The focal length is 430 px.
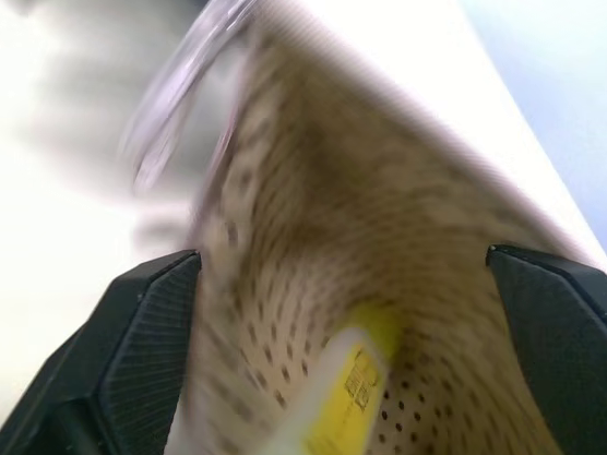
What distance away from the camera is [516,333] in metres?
0.087

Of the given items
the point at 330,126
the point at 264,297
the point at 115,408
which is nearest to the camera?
the point at 115,408

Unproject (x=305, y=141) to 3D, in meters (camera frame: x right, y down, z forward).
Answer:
(0.000, -0.023, 0.118)

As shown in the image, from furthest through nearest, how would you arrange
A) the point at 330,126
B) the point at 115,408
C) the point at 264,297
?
the point at 264,297 > the point at 330,126 > the point at 115,408

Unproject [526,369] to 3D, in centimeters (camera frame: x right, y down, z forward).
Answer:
(4.3, 2.8, 8.2)

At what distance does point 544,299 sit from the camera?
0.254 feet

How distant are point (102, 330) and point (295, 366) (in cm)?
9.5

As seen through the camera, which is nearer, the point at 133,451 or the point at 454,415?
the point at 133,451

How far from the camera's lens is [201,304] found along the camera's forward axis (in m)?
0.098

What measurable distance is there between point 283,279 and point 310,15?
86 mm

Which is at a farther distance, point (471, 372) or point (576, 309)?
point (471, 372)

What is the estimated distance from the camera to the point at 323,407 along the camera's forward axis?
5.18 inches

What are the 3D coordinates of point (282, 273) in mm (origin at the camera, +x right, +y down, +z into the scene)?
(-8, 16, 152)

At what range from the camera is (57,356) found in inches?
2.43

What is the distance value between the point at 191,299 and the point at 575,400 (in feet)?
0.236

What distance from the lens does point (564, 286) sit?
72mm

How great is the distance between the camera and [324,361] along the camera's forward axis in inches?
5.92

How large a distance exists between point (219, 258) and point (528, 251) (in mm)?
68

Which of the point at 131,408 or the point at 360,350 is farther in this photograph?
the point at 360,350

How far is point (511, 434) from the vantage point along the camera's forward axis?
0.370ft

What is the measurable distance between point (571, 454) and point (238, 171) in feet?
0.280

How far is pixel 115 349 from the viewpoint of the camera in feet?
0.199

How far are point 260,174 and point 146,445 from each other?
6.6 cm
